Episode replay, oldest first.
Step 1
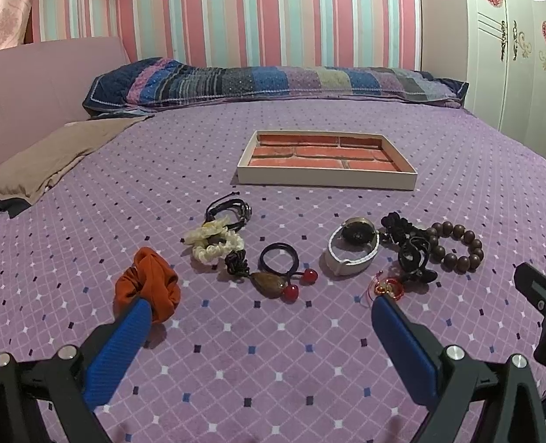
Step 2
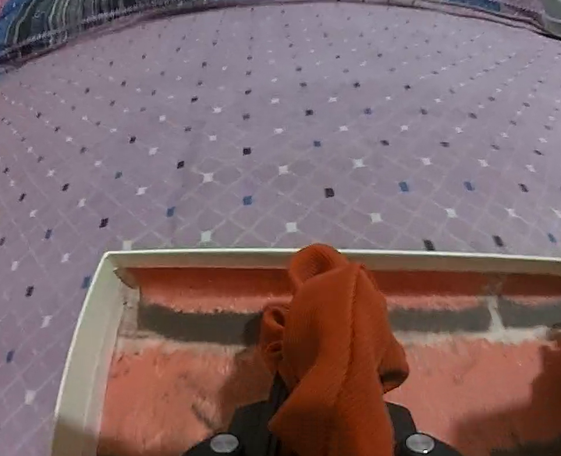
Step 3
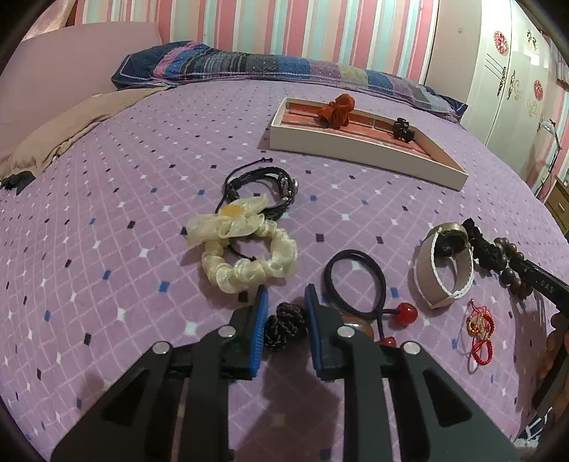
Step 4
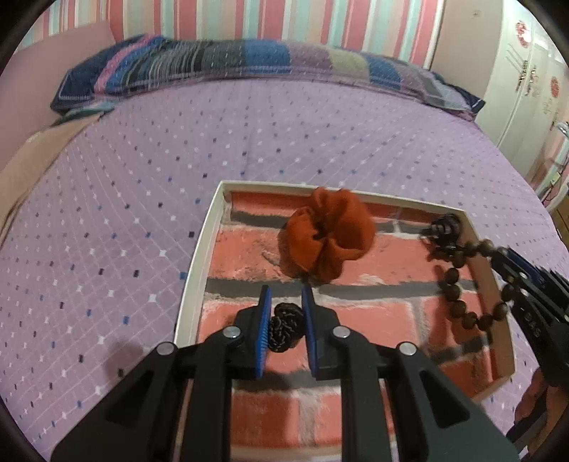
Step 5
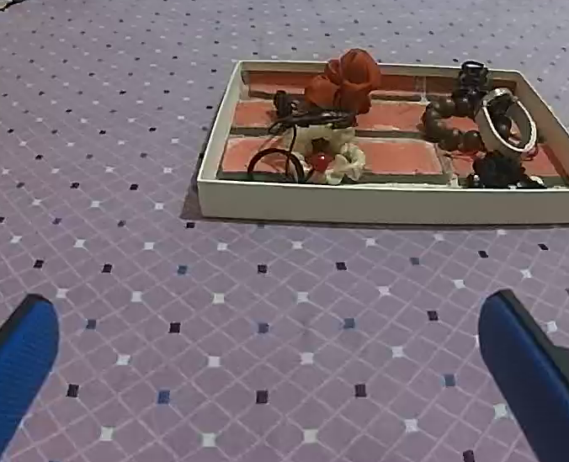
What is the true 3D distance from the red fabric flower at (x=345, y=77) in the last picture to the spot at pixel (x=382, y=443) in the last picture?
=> My estimate is 0.361 m.
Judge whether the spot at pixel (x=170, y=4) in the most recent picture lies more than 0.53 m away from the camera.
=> Yes
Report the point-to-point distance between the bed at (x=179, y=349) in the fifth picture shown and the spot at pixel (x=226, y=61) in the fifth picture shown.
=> 0.457 m
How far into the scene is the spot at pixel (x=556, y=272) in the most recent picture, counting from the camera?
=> It's 0.345 m away.
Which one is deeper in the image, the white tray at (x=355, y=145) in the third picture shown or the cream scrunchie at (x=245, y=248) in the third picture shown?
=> Looks like the white tray.
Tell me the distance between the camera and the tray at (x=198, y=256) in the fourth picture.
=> It's 0.169 m away.
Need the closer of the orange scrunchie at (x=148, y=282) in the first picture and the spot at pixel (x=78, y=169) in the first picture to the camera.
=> The orange scrunchie at (x=148, y=282) in the first picture is closest.
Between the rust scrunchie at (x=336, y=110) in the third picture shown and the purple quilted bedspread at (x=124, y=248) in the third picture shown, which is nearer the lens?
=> The purple quilted bedspread sits closer.
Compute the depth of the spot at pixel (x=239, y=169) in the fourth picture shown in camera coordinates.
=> Approximately 0.293 m.
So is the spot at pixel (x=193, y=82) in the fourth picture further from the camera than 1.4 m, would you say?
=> No
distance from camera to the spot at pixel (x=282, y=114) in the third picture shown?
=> The depth is 0.374 m.
